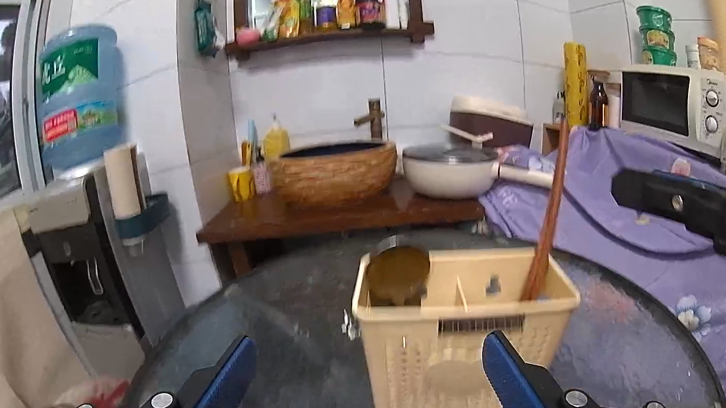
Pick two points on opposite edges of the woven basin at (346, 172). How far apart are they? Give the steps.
Actual span ≈ 34.4 cm
Opposite edges: (273, 182), (395, 167)
Span in pixels = √((395 - 273)² + (182 - 167)²) = 123 px
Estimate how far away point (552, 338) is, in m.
0.172
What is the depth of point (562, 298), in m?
0.182
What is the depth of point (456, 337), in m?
0.175
